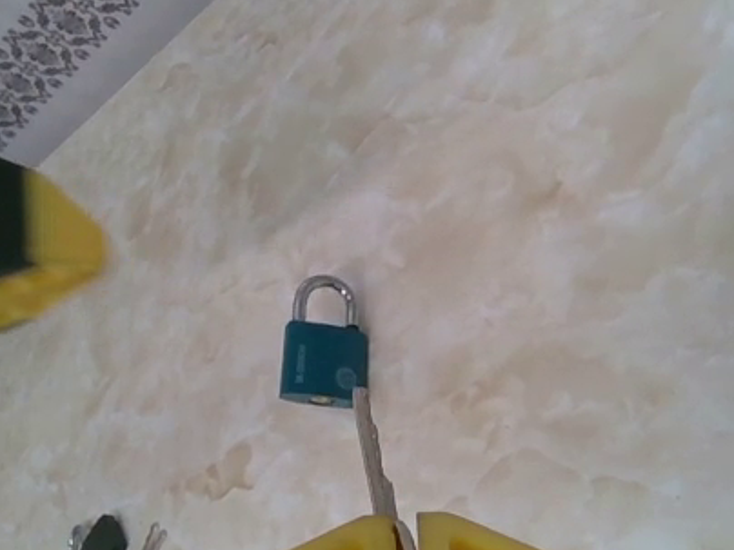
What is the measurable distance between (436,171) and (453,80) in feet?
0.167

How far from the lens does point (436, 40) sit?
1.240ft

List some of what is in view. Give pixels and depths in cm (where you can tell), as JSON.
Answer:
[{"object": "fob", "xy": [104, 547], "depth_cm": 42.7}, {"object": "silver key", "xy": [378, 467]}, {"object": "padlock", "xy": [327, 356], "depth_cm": 31.6}]

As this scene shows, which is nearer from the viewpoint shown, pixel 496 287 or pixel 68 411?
pixel 496 287

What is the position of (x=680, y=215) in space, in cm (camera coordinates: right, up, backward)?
(10.8, 2.1, -24.3)

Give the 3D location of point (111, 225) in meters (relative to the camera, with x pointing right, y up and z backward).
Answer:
(-0.220, 0.042, -0.625)

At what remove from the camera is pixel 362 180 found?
1.259 ft

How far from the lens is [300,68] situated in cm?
47.6

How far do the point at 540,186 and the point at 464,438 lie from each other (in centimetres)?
10.7

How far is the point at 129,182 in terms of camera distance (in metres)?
0.629

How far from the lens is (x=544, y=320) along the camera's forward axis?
0.882 feet

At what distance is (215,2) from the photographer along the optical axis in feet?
2.078

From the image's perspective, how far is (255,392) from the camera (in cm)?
38.6

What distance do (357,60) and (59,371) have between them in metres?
0.364

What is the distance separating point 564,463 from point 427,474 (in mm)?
61

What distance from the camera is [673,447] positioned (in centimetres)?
21.7

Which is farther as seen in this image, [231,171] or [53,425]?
[53,425]

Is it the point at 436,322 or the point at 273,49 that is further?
the point at 273,49
